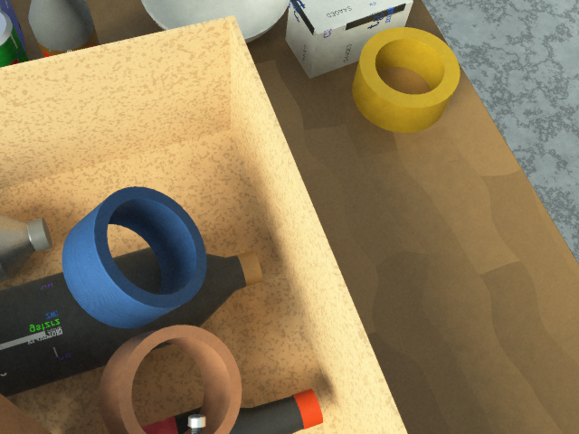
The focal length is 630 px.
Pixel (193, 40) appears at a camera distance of 53.8 cm.
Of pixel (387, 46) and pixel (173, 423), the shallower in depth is pixel (173, 423).
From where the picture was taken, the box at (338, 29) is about 66.8 cm away.
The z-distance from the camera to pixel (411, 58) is 72.6 cm.
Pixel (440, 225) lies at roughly 65.7 cm from the camera.
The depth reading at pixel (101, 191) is 63.8 cm.
